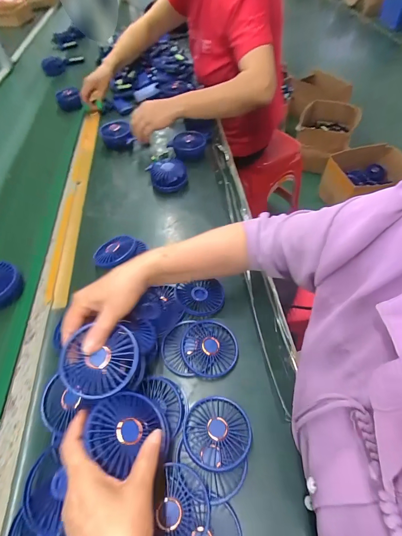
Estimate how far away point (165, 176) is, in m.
0.652
